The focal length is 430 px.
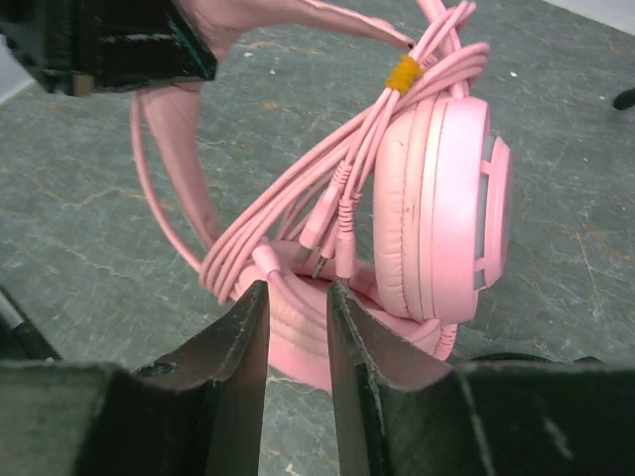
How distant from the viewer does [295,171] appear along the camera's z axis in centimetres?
18.4

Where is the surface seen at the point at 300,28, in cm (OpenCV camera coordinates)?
(-2.3, -27.8, 56.6)

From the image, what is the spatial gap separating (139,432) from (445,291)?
0.146m

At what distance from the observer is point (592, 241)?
1.331 feet

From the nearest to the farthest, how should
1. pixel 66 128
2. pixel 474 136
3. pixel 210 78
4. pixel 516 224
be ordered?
pixel 474 136 < pixel 210 78 < pixel 516 224 < pixel 66 128

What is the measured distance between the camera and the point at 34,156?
476 millimetres

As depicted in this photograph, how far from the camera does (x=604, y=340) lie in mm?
362

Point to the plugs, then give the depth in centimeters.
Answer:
[332, 248], 18.5 centimeters

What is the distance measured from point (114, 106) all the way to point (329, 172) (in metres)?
0.433

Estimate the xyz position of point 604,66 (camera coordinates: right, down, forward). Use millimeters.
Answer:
(339, -202, 515)

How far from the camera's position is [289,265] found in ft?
0.632

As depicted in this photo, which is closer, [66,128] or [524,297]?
[524,297]

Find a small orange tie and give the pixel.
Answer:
[402,73]

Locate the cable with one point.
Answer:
(281,233)

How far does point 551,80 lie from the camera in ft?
1.662

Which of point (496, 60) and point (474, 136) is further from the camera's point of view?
point (496, 60)

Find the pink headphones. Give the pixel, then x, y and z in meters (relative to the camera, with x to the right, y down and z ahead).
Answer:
(440, 208), at (0.045, -0.011, 0.160)

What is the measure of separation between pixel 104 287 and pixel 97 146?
0.590ft

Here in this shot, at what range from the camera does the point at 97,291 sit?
0.394 metres

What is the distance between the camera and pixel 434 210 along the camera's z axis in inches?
6.32

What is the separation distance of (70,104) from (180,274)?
0.939 feet
